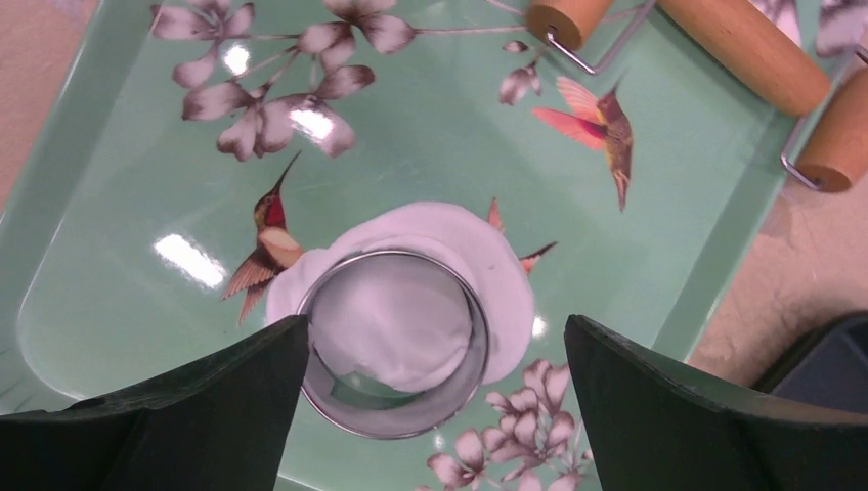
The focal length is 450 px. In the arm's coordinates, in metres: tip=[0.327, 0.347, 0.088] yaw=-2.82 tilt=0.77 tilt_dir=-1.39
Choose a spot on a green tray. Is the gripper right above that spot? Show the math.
Green tray: at (128, 229)
Where the gripper would land: (419, 298)
Offset right in the picture ≈ -0.131 m
Offset up in the picture ≈ 0.034 m
Picture right, in the arm's axes = (cos(yaw), sin(yaw)) = (cos(-2.82), sin(-2.82)) = (-0.949, -0.316)
Picture up, in the arm's axes = (-sin(yaw), cos(yaw)) = (0.316, -0.949)
Move = offset right * picture right + offset up * picture up = -0.131 * (-0.949, -0.316) + 0.034 * (0.316, -0.949) = (0.135, 0.009) m
Target = tip + move = (0.327, 0.347) + (0.135, 0.009) = (0.462, 0.356) m
Length of the move = sqrt(0.135^2 + 0.009^2) = 0.135 m
Lined up (within 0.02 m)? 0.135 >= 0.02, so no
